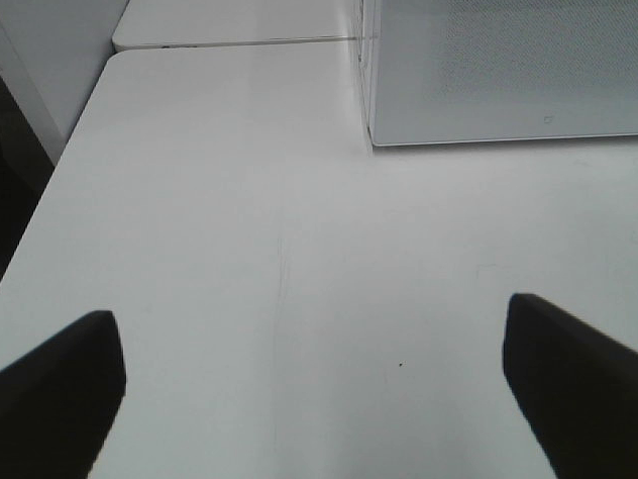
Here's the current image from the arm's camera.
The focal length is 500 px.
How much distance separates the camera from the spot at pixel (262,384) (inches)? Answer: 15.1
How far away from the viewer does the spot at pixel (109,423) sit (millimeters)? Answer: 116
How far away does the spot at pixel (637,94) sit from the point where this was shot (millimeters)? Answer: 482
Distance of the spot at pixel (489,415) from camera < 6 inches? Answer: no
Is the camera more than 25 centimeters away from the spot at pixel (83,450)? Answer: no
